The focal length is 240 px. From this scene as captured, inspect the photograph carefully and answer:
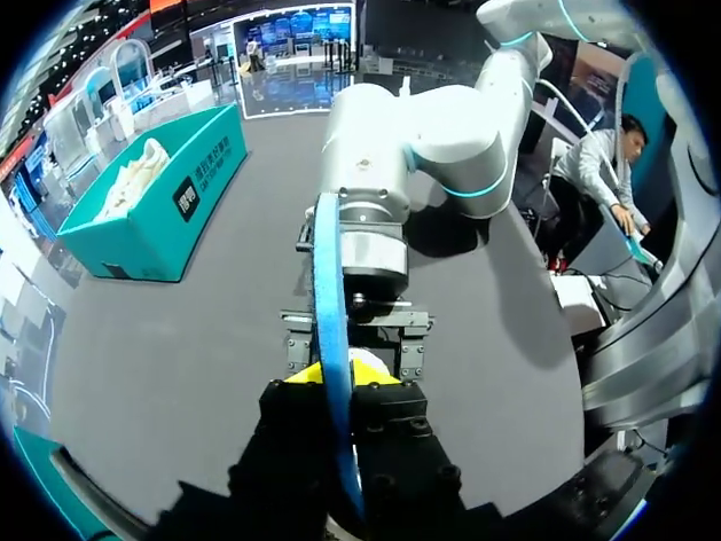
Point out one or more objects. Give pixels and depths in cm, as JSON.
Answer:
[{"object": "insole", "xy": [332, 342], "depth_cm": 7.8}]

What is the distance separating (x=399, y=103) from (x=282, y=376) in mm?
330

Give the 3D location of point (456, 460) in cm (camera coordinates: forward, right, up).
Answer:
(18.8, 10.7, -20.6)

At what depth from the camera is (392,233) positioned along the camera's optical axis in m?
0.160

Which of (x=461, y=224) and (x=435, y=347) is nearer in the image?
(x=435, y=347)

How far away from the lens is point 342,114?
23.3 cm

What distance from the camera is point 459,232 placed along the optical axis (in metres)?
0.376

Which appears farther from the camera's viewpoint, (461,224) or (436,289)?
(461,224)

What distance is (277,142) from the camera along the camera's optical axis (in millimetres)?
532

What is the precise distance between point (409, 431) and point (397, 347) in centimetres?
20.3

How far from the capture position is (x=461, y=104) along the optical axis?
18.3cm

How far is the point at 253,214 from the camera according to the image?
1.229ft

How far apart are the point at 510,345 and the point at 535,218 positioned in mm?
1742

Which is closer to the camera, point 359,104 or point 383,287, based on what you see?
point 383,287

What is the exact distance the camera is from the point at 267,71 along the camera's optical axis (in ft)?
10.304

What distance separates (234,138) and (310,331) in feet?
1.475

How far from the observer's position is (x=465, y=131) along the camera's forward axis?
18.3 cm

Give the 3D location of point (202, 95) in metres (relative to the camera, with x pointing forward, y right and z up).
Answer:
(2.812, -2.836, 3.186)
